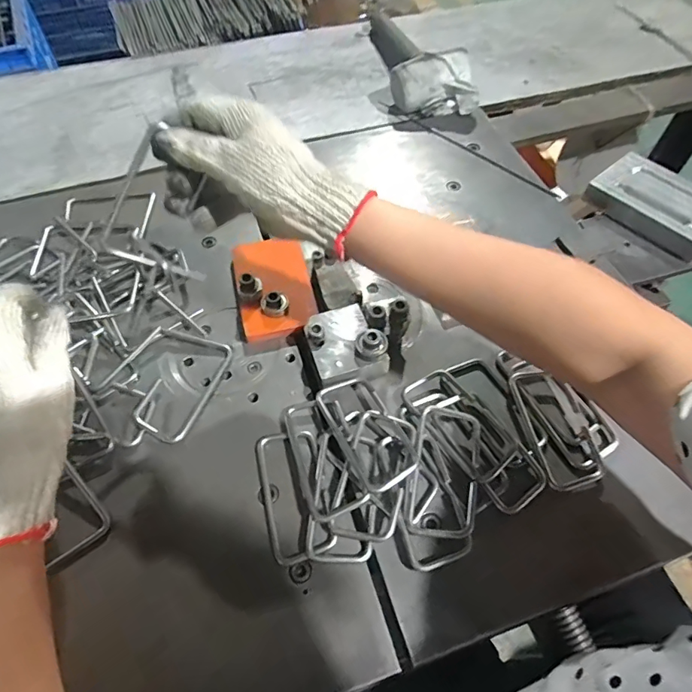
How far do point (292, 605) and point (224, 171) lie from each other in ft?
1.03

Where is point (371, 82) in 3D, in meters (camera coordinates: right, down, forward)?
(0.040, -0.420, 0.735)

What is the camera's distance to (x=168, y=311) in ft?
1.58

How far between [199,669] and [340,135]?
0.64 meters

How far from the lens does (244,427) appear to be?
412mm

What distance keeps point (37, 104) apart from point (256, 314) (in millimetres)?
535

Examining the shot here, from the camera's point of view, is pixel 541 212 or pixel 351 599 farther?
pixel 541 212

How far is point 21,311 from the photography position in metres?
0.29

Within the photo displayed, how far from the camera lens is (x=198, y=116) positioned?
32.5 centimetres

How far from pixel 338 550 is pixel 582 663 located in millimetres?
178

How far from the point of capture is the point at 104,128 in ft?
2.14

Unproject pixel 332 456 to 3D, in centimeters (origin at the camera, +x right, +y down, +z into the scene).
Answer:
(-1.1, 9.5, 39.3)

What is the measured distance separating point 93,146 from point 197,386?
425mm

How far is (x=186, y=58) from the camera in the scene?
0.76 m

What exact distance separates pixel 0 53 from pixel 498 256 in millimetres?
1604

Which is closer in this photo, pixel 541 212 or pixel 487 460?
pixel 487 460

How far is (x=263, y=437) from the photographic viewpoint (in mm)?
401

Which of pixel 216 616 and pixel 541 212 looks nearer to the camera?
pixel 216 616

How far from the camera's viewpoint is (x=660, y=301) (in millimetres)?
525

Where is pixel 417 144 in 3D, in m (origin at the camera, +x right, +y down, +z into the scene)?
(0.099, -0.282, 0.644)

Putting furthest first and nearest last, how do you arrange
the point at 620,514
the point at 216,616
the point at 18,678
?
1. the point at 620,514
2. the point at 216,616
3. the point at 18,678

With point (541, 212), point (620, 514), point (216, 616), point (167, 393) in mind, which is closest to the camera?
point (216, 616)

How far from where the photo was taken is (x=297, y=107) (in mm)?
694
